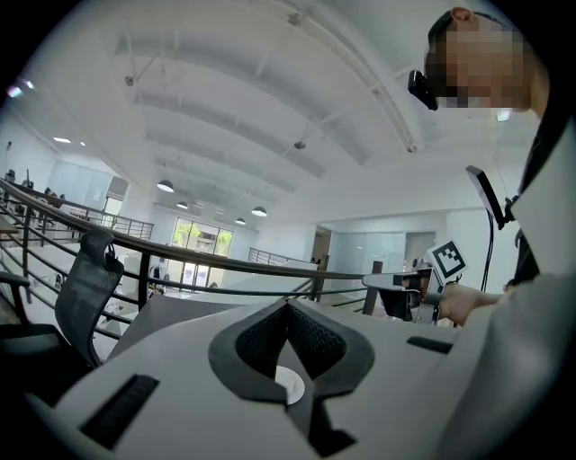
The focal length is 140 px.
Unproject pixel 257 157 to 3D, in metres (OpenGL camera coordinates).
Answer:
(-0.984, 2.376, -4.014)

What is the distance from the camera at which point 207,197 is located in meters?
6.647

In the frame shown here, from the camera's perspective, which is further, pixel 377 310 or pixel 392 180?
pixel 377 310

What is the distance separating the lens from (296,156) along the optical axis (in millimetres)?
3659

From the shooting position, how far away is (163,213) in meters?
5.874

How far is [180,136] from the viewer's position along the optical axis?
10.088 feet

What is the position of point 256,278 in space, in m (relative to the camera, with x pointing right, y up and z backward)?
(-0.624, -0.961, -2.576)

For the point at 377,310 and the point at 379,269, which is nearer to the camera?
the point at 379,269

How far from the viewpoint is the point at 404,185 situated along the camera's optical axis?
2158mm

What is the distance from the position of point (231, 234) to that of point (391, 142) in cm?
777.1

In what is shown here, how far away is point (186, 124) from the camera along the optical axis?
8.730 feet

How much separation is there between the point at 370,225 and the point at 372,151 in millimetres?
2382

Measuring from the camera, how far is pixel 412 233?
3.391 meters

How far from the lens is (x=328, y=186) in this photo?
157.71 inches

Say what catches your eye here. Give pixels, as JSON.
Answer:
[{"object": "white plate", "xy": [289, 384]}]

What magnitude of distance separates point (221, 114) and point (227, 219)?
545.6cm

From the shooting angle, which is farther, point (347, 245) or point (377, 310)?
point (347, 245)

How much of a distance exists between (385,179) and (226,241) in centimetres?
755.6
